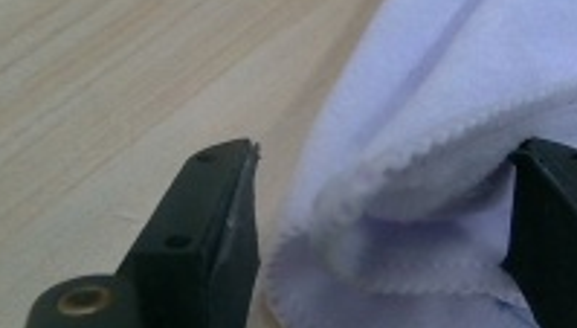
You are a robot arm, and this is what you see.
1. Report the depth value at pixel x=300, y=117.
Estimated at 151 millimetres.
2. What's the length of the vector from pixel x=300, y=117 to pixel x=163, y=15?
roughly 43 millimetres
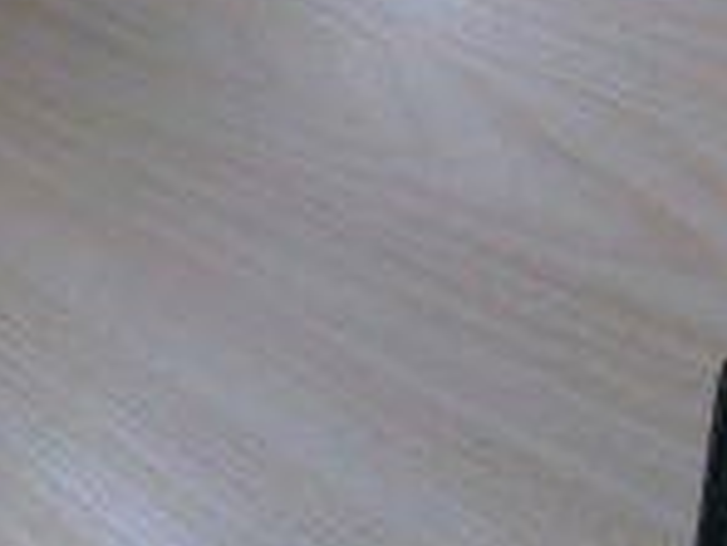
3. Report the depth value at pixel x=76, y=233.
Estimated at 200 millimetres.
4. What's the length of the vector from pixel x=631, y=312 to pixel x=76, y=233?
roughly 101 millimetres
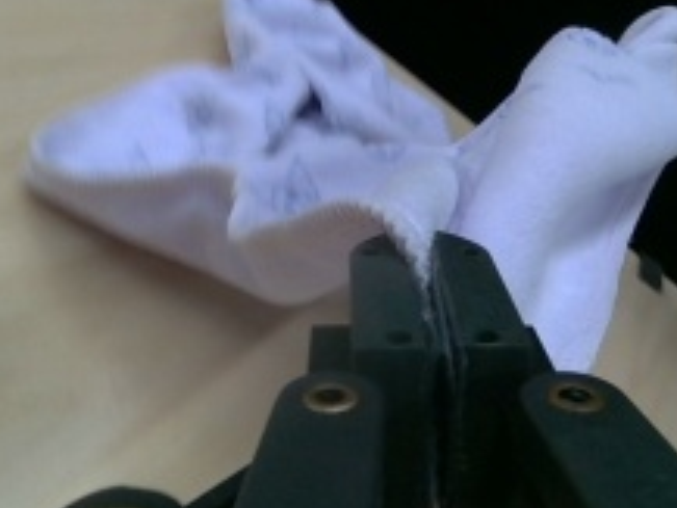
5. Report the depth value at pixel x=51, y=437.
Estimated at 210 millimetres.
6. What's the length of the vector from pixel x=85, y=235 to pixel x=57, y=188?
roughly 21 millimetres
